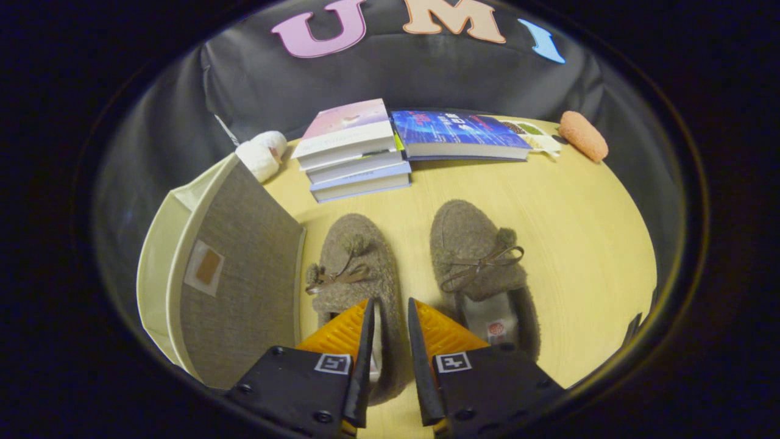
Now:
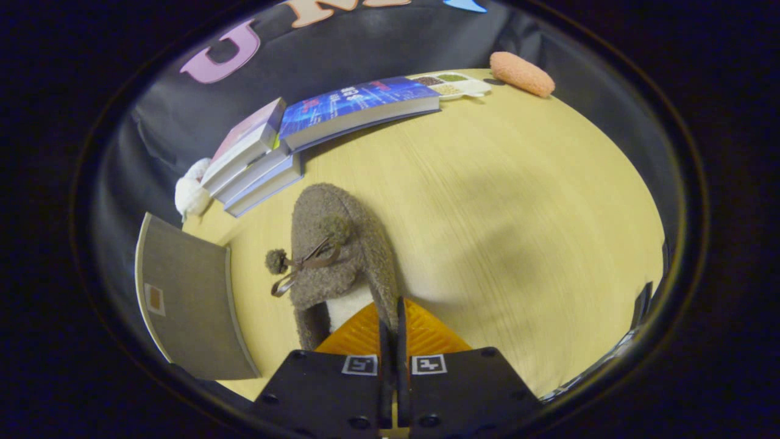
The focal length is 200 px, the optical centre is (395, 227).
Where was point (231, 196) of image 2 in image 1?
[326, 179]
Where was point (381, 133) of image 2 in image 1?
[484, 167]
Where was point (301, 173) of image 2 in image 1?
[409, 181]
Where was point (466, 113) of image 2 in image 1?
[542, 167]
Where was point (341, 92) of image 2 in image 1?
[448, 117]
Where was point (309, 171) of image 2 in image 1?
[417, 182]
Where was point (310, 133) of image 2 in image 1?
[435, 148]
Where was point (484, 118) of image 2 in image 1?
[556, 176]
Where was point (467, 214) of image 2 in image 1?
[547, 249]
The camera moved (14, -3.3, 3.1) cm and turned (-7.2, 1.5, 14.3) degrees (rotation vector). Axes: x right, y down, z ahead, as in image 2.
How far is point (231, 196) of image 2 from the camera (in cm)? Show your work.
Same point in image 1: (326, 179)
Lens distortion: too large to triangulate
Estimated depth ≈ 26.2 cm
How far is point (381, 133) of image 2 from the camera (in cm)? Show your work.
Same point in image 1: (484, 167)
Lens distortion: too large to triangulate
Estimated depth ≈ 29.1 cm
